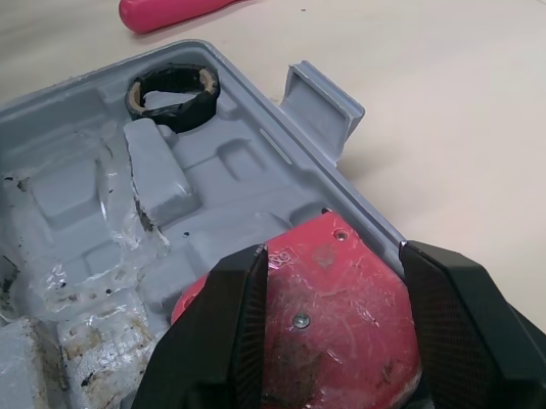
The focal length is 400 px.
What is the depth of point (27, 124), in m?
0.182
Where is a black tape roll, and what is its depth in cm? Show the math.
Position in the image: (178, 79)
Opposite edges: (127, 93), (216, 101)
Apparent size = sqrt((216 - 127)**2 + (101 - 93)**2) = 89 px
Physical size ~ 4.3 cm
Depth = focal length * physical size / apparent size = 400 * 4.3 / 89 = 19.3 cm
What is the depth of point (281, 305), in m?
0.105
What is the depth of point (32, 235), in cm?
15.4
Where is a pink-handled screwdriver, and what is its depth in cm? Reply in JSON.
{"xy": [176, 2], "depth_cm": 25.8}
